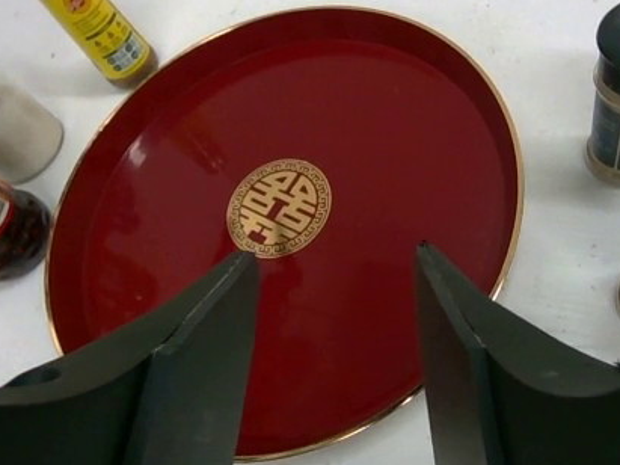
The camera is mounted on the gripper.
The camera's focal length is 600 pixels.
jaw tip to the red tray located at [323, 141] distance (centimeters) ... 24.9
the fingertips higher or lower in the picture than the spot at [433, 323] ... higher
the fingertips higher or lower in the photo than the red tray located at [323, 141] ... lower
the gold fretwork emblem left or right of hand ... left
